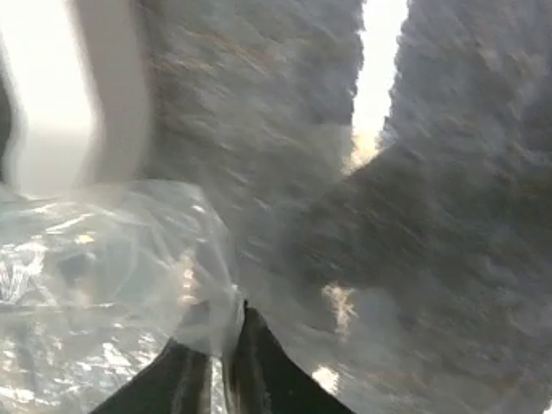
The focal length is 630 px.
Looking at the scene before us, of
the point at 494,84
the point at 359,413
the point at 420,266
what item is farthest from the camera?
the point at 420,266

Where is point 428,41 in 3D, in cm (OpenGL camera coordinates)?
(2.6, 2.8, -11.1)

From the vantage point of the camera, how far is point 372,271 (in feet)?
0.46

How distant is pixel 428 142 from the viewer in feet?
0.39

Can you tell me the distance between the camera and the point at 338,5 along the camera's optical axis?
0.383 ft

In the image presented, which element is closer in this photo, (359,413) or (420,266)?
(359,413)

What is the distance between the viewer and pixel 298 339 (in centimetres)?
12.1

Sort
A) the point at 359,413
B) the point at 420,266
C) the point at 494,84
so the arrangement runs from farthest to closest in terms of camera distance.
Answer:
1. the point at 420,266
2. the point at 494,84
3. the point at 359,413

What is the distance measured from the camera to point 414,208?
0.13 m

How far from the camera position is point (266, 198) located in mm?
147

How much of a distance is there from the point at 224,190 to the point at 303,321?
3.9 cm

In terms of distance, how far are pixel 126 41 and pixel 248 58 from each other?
0.03 meters

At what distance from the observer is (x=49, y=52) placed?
0.440ft

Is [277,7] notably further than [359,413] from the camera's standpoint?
Yes

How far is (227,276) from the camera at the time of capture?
16.2 centimetres

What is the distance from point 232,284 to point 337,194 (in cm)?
4.3

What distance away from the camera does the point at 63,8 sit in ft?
0.42

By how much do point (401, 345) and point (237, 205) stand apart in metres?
0.05

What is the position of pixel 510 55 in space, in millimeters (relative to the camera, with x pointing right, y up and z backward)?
(38, 24, -105)

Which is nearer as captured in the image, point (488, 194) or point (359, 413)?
point (359, 413)

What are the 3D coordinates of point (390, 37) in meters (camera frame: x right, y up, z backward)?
(0.020, 0.030, -0.115)

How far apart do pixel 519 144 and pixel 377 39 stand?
0.03 meters

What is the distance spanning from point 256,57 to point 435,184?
0.145 ft
